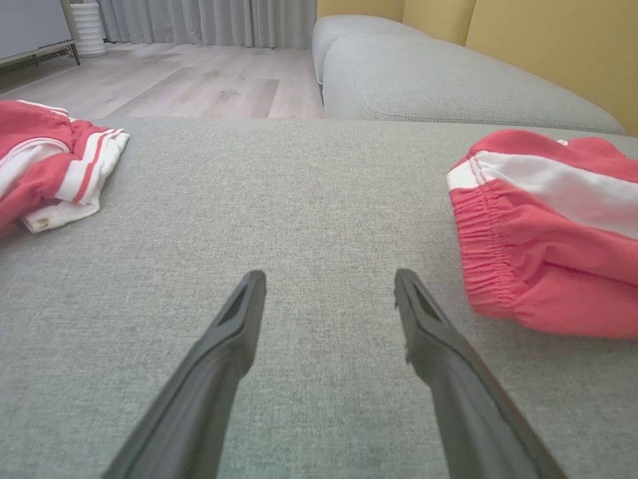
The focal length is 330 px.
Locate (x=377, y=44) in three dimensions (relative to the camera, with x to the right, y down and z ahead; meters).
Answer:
(0.185, -0.616, 1.041)

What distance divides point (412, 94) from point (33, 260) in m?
0.619

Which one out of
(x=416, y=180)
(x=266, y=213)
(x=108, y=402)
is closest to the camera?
(x=108, y=402)

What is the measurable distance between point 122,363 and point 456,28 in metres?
1.855

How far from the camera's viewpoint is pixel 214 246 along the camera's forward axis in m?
0.192

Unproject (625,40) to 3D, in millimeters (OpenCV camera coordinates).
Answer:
(666, -435, 667)

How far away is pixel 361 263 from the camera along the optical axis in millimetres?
183

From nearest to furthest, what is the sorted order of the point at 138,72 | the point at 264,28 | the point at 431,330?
the point at 431,330 → the point at 138,72 → the point at 264,28

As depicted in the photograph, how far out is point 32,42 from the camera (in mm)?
1936

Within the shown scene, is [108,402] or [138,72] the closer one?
[108,402]

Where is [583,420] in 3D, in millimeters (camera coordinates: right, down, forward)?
(111, 75, 125)

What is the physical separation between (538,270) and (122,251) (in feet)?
0.703

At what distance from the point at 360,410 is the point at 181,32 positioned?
3974mm

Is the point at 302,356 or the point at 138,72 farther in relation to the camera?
the point at 138,72

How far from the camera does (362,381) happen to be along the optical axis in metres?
0.135

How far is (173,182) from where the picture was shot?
0.249m

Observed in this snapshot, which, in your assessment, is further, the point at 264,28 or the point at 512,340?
the point at 264,28

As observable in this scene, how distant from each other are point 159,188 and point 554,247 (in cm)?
24.6

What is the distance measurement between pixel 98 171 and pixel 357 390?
222mm

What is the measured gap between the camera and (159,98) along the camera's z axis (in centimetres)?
177.3

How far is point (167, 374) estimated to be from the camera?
136mm

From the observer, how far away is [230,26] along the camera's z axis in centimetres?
322.1

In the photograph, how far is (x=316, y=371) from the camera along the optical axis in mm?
138
